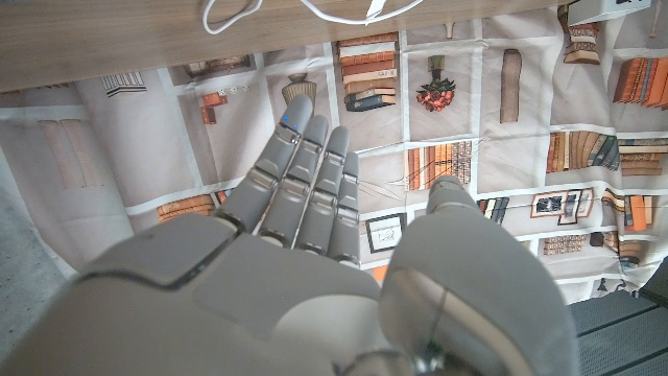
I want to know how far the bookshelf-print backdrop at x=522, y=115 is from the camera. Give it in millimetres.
That's 605 mm.
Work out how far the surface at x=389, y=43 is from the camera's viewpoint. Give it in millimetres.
Its depth is about 516 mm.
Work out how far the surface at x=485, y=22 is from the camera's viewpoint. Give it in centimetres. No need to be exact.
It's roughly 54 cm from the lens.
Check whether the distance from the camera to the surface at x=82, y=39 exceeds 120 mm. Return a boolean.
true
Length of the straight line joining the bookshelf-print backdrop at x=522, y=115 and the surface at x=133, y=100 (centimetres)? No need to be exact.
90 cm or so.
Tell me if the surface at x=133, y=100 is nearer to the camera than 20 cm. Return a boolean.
false
